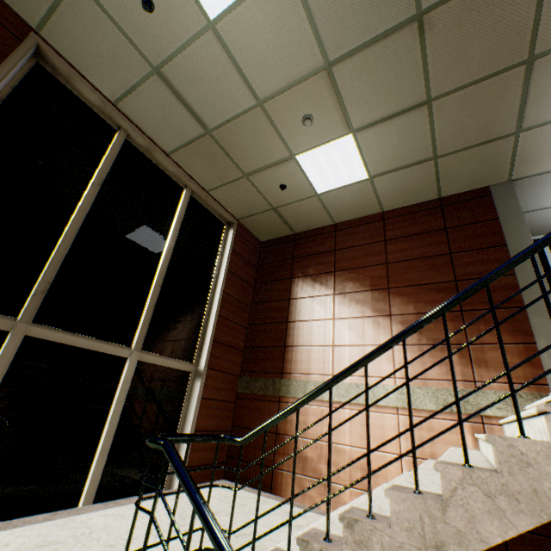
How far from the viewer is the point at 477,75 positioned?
3281 mm

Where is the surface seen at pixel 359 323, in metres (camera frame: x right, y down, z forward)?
(1.48, 0.84, 4.87)

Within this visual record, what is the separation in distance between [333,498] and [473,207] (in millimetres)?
5108

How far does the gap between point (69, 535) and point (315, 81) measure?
5490 millimetres

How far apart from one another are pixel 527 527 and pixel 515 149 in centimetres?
477

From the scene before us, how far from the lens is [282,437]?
4.70 m

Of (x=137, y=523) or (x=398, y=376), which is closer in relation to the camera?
(x=137, y=523)

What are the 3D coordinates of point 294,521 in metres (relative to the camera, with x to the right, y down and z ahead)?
(0.23, 3.06, 3.43)

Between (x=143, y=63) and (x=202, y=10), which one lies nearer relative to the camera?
(x=202, y=10)

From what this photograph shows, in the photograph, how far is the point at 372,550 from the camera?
1516mm

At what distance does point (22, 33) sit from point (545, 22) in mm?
5777

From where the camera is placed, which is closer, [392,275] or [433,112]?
[433,112]

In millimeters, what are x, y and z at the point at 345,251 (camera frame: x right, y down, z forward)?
(1441, -486, 5656)

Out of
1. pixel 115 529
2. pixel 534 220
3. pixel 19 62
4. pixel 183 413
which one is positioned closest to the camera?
pixel 115 529

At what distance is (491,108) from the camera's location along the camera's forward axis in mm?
3592

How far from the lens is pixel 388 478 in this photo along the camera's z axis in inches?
147

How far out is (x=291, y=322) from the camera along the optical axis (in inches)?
221

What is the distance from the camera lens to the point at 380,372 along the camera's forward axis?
4.35m

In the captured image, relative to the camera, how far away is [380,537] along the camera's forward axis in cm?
152

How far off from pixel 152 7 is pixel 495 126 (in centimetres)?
454

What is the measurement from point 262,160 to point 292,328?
126 inches

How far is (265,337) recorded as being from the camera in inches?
227

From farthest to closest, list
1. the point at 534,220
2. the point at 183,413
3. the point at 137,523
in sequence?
the point at 534,220
the point at 183,413
the point at 137,523
